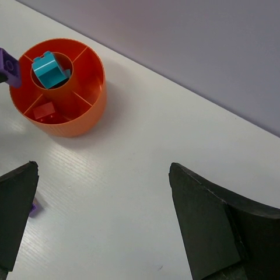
right of the claw: the purple brick at (1, 62)? Return JSON.

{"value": false}

right of the claw: the tub at (86, 111)? Return JSON.

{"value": false}

What's the forward offset of the purple brick at (1, 62) from the fingertips along the tool axis? Use inches. Return JSON.

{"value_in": 6.9}

Estimate how far from the lens the tub at (86, 111) is. Use inches. Return JSON.

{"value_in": 14.6}

